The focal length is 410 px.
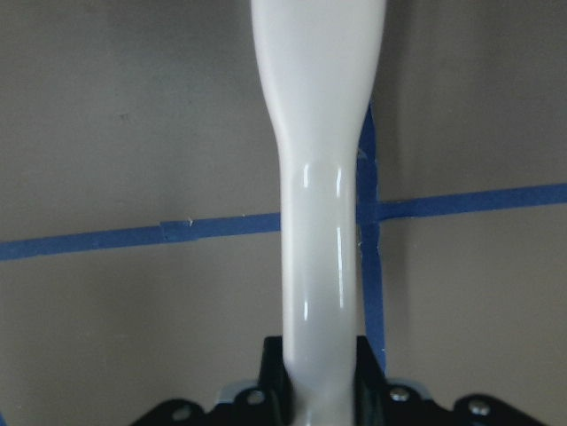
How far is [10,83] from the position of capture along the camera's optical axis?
7.16 inches

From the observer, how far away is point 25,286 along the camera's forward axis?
0.221m

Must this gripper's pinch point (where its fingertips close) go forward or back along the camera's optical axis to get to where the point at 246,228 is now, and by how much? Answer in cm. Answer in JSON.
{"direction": "forward", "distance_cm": 4.4}

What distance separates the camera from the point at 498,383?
231mm

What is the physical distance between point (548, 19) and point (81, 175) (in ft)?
0.707

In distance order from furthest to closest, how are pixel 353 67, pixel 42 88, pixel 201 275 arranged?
pixel 201 275 → pixel 42 88 → pixel 353 67

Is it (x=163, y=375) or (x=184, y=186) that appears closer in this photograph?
(x=184, y=186)

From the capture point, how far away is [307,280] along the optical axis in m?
0.123

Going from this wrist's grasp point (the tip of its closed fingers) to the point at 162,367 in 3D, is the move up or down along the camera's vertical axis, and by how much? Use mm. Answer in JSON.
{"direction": "down", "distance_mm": 31}

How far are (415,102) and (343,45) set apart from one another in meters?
0.074

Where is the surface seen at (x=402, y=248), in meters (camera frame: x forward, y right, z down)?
(0.204, 0.057, 0.019)

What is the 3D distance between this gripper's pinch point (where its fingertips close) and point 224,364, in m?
0.093

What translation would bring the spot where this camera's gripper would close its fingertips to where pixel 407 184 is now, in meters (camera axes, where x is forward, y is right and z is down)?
(0.032, 0.045, -0.072)

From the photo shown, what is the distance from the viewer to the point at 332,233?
0.122m

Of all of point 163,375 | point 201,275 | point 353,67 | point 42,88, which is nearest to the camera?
point 353,67

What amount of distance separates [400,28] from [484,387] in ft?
0.650

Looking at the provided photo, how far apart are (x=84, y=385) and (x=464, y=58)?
26.9 centimetres

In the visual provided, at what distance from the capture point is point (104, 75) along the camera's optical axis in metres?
0.179

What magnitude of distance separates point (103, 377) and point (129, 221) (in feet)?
0.346

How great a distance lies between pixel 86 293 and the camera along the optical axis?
0.725 feet

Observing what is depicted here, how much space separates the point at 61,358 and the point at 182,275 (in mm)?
96

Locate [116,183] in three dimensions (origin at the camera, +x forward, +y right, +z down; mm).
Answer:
(197, -83, -13)

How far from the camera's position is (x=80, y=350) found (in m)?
0.235

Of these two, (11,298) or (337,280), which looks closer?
(337,280)

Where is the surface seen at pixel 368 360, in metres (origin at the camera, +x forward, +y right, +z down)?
(0.136, 0.027, 0.050)

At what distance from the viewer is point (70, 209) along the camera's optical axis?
20.3 cm
